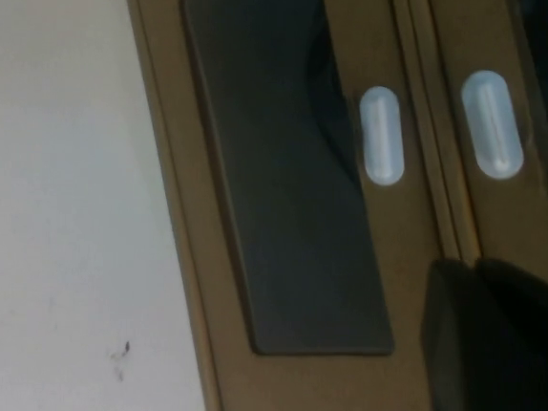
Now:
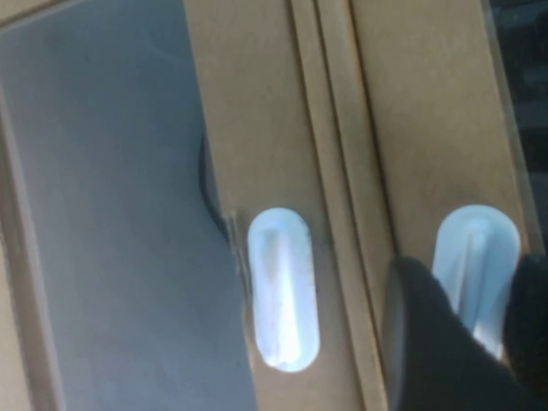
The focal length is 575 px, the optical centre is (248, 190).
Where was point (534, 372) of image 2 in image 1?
on the gripper
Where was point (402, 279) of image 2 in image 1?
on the gripper
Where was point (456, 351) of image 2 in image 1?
on the gripper
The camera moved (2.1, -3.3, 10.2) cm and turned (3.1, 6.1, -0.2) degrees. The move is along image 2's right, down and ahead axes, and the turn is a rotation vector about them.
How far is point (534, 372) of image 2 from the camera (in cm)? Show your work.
Same point in image 1: it moves with the camera, so can't triangulate
Estimated depth ≈ 10.7 cm
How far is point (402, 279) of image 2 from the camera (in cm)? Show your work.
Same point in image 1: it moves with the camera, so can't triangulate
Estimated depth ≈ 10.4 cm
